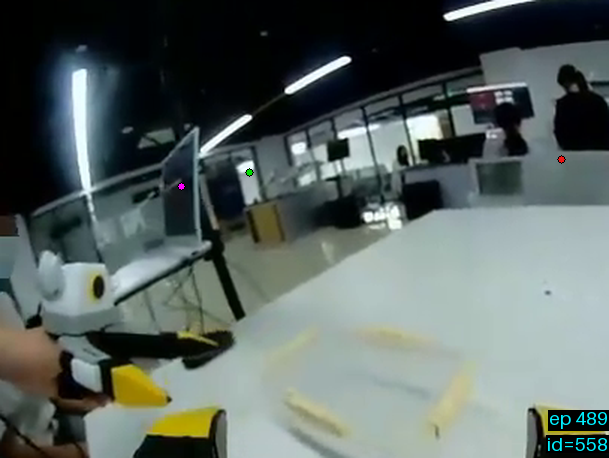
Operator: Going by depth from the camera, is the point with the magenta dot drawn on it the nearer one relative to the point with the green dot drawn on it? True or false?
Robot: True
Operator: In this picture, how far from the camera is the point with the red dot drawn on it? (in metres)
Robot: About 0.98 m
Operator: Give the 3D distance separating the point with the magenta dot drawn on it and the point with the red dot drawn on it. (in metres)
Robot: About 1.37 m
